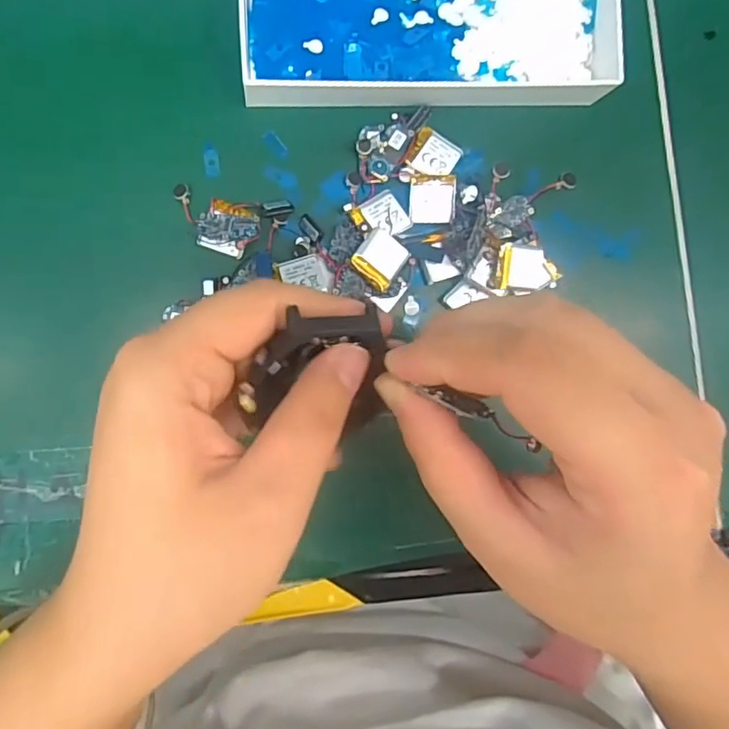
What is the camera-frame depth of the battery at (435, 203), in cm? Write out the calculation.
Opposite edges: (432, 177), (432, 225)
True size across the view ~ 2.3 cm
Size in the image = 225 - 177 = 48 px
Focal length ~ 570 px
Distance from the camera = focal length * true size / size in the image = 570 * 2.3 / 48 = 27.3 cm
